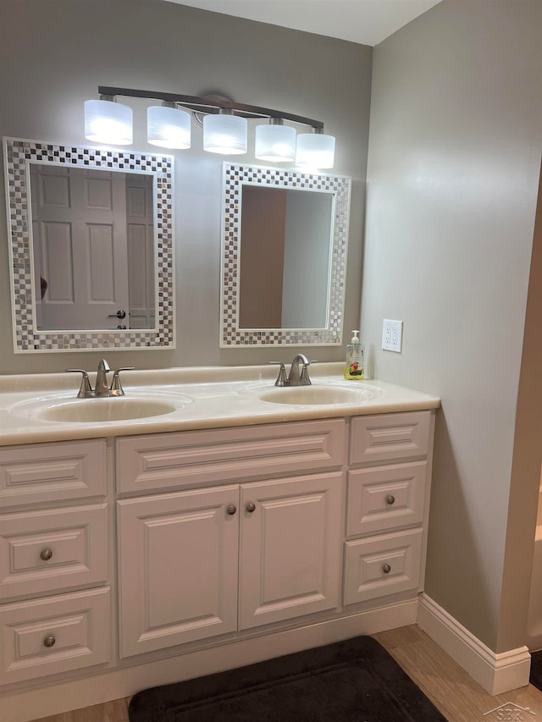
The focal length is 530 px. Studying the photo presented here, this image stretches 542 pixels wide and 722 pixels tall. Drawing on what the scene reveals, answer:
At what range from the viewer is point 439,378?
191cm

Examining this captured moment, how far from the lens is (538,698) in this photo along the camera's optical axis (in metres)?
1.67

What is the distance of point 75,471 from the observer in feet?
4.80

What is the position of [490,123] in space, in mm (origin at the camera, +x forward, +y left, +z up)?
(1654, -684, 740)

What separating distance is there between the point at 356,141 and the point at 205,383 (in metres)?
1.21

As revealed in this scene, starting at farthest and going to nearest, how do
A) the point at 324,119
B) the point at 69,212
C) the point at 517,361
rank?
the point at 324,119 > the point at 69,212 > the point at 517,361

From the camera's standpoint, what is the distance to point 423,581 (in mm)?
2014

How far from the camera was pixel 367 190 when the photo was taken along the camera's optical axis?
7.54 ft

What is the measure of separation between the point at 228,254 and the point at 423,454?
1.06m

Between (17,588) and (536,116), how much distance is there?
193 cm

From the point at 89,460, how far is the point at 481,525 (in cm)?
125

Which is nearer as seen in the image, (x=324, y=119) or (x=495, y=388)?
(x=495, y=388)

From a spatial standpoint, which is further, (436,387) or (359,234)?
(359,234)

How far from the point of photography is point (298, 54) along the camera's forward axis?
6.93 feet

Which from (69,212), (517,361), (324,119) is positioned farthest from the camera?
(324,119)

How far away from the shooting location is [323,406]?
1749mm

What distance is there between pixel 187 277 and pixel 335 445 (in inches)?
34.0

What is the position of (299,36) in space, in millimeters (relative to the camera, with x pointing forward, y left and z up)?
(2102, -112, 1282)

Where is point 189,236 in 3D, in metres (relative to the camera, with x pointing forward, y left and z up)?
(2.04, 0.31, 0.48)

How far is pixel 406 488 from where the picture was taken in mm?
1923

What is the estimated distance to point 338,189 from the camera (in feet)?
7.38

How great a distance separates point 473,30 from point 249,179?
35.4 inches
